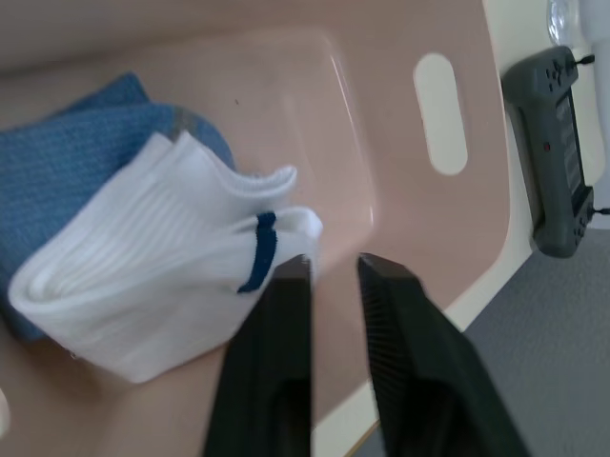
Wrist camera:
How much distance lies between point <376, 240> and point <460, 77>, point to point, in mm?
Roughly 107 mm.
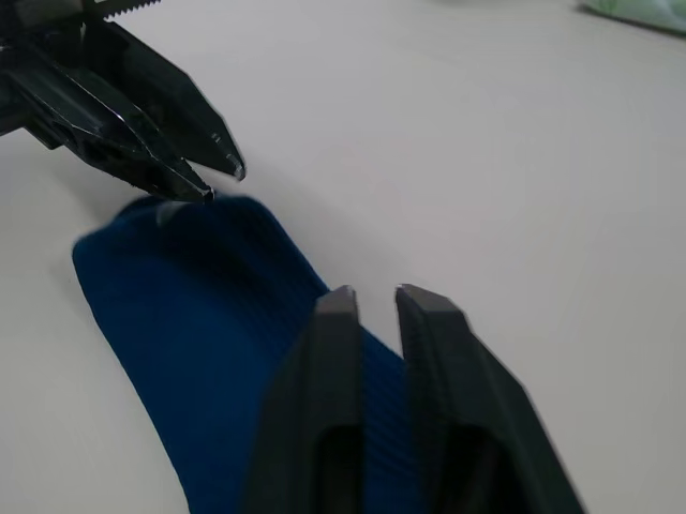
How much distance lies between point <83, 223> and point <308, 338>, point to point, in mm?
Roughly 180 mm.
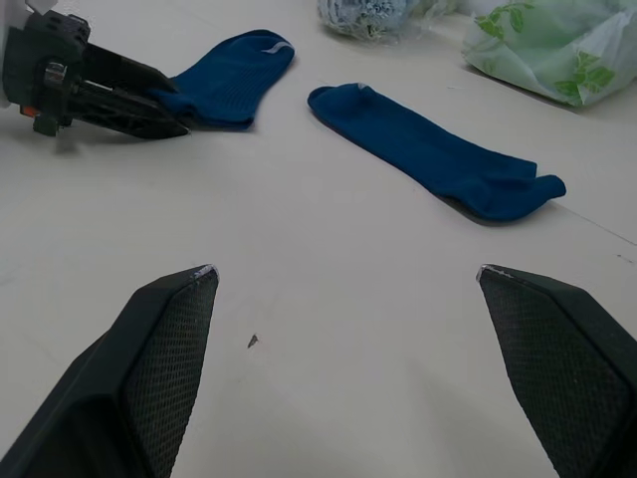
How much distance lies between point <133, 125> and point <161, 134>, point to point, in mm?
Roughly 18 mm.
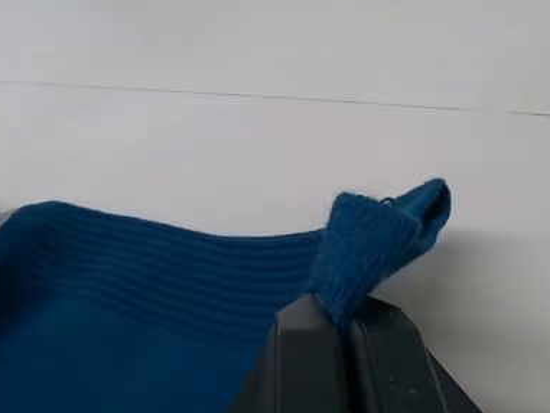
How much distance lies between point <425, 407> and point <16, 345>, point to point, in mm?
Roughly 147 mm.
